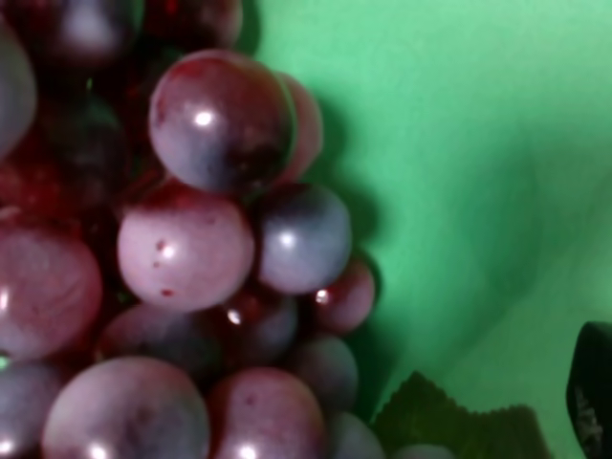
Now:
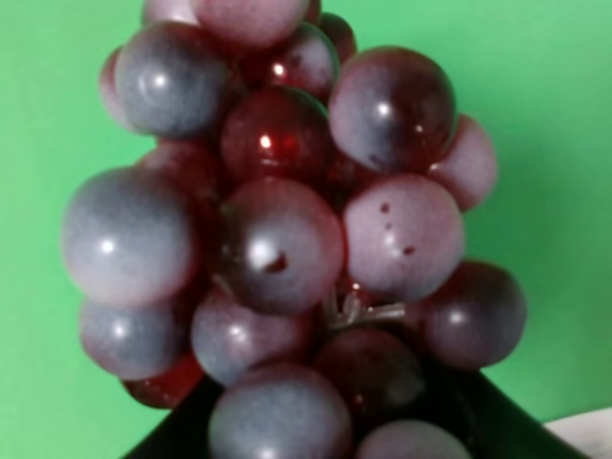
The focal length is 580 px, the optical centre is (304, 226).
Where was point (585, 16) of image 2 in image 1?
out of view
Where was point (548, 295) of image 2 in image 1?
out of view
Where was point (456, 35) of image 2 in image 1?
out of view
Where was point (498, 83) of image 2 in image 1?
out of view
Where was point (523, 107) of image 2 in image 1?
out of view
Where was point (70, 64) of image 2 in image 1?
out of view
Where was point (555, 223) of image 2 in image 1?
out of view
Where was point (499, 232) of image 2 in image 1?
out of view
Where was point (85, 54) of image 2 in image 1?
out of view
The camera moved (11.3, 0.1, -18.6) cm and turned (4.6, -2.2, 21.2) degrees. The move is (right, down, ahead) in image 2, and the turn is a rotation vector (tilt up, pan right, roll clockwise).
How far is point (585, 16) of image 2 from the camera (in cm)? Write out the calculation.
In image 1: out of view, so can't triangulate
Depth by eye ≈ 29.4 cm
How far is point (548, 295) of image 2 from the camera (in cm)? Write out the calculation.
In image 1: out of view, so can't triangulate
Depth by eye ≈ 30.8 cm
